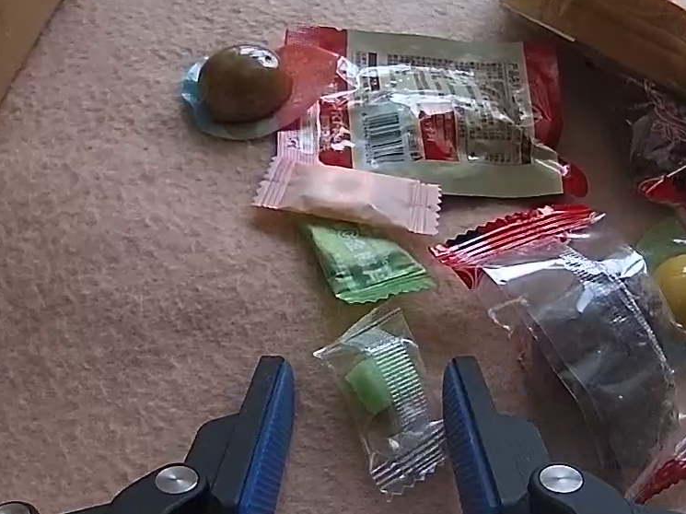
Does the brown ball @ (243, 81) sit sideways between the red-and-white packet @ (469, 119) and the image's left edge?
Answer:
yes
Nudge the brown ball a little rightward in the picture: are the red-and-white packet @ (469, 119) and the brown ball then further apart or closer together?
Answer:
closer together
